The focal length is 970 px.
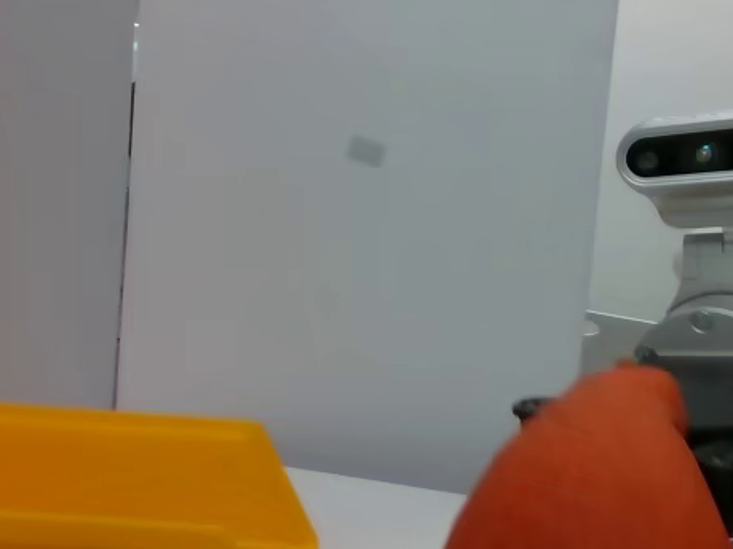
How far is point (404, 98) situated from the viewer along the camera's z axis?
82.5 cm

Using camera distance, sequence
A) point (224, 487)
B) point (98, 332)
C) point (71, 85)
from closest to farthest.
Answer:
point (224, 487)
point (71, 85)
point (98, 332)

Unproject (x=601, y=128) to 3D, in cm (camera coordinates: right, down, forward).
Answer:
(20.0, -12.5, 82.5)

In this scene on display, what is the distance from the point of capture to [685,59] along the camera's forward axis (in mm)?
2442

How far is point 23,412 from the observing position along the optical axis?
49.1cm

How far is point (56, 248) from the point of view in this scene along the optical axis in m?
0.737

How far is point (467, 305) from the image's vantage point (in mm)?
847

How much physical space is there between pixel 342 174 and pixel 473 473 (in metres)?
0.288

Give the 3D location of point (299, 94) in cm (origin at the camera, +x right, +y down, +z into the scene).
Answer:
(-5.7, -15.4, 82.8)

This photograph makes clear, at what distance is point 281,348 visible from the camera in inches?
33.78

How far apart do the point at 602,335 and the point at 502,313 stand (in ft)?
2.997

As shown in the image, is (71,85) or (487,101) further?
(487,101)

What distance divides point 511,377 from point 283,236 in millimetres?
235

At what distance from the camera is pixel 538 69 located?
81.9 centimetres

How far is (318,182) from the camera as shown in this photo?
83.8 cm

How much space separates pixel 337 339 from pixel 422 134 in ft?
0.633

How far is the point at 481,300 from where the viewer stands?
846mm

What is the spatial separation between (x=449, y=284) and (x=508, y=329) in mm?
65

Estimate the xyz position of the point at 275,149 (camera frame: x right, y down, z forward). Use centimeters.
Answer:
(-7.8, -10.8, 83.5)

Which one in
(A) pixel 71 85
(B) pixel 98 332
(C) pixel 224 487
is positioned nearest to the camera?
(C) pixel 224 487

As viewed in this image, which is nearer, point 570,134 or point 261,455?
point 261,455

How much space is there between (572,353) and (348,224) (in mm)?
226

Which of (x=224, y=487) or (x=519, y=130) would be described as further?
(x=519, y=130)
